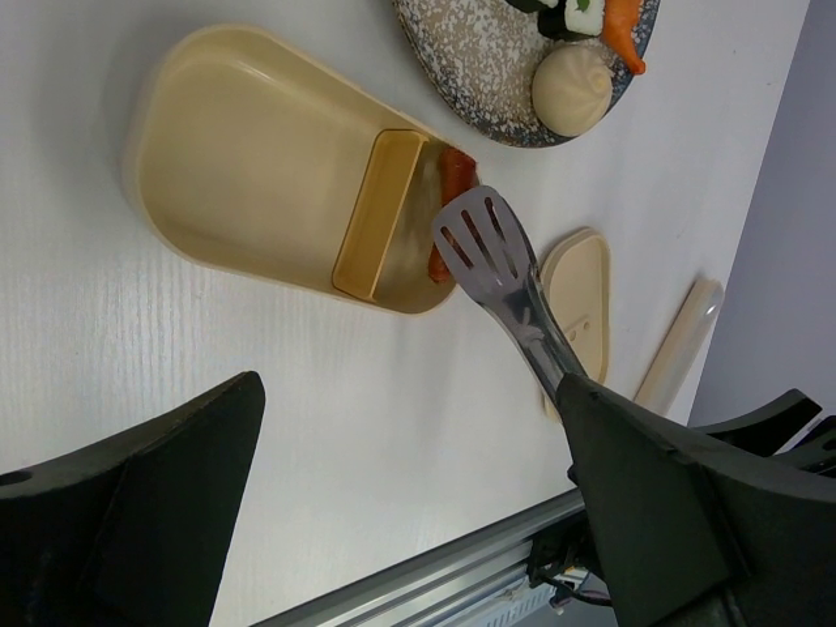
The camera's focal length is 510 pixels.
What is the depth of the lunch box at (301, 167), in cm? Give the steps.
Physical size ≈ 10.7 cm
Edge pixels: (274, 280), (326, 68)
Size in pixels = √((326 − 274)² + (280 − 68)²) = 218 px
Depth = focal length × physical size ÷ size in pixels = 510 × 10.7 ÷ 218 = 25.0 cm
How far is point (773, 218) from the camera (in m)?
0.705
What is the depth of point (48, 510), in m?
0.061
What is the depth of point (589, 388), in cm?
12.8
